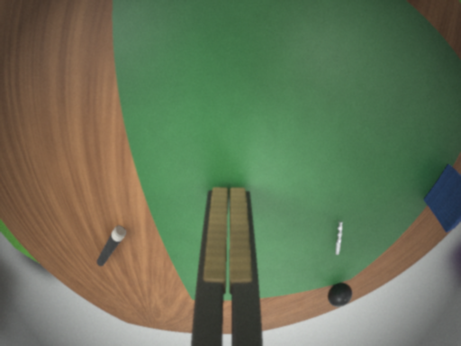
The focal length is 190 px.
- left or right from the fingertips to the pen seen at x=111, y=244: left
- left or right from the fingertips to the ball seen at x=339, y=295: right
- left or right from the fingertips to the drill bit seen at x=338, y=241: right
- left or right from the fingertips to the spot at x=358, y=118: right
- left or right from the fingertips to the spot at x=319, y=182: right
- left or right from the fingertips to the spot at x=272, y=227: right
